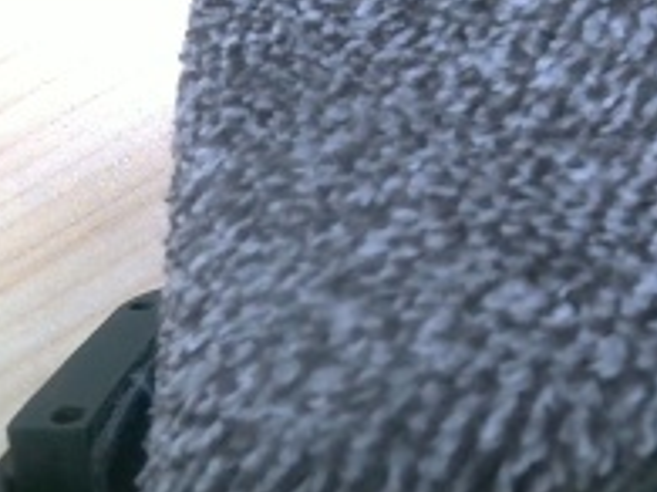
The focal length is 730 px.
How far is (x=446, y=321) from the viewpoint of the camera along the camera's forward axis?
2.18 inches

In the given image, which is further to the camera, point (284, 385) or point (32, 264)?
point (32, 264)

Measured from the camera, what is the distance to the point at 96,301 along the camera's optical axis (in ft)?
0.39

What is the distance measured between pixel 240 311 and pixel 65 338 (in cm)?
7.0

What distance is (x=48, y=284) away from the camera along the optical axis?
0.12 meters

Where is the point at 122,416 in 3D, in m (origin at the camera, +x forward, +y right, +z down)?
(0.073, -0.020, 0.017)

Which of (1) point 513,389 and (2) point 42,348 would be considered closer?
(1) point 513,389

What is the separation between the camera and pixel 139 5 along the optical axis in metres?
0.16

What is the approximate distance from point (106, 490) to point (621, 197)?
0.06 meters

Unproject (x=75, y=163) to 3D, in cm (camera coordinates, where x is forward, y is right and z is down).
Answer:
(13.7, -4.5, -1.5)

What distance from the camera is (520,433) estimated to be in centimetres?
5.0

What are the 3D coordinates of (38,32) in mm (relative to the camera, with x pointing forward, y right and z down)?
(156, -59, -44)

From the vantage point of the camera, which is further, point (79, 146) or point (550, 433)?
point (79, 146)

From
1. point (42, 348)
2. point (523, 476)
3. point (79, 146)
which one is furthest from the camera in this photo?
point (79, 146)

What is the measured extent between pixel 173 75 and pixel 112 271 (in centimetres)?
4.5

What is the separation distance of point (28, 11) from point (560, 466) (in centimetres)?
15.0

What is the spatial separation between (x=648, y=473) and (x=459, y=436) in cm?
1.3

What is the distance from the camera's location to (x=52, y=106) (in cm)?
14.5

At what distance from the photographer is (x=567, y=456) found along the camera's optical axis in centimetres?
4.9

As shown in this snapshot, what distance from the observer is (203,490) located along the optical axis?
5.1cm

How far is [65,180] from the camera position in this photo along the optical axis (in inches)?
5.29

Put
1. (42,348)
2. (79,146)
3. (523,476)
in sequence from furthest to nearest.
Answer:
(79,146), (42,348), (523,476)
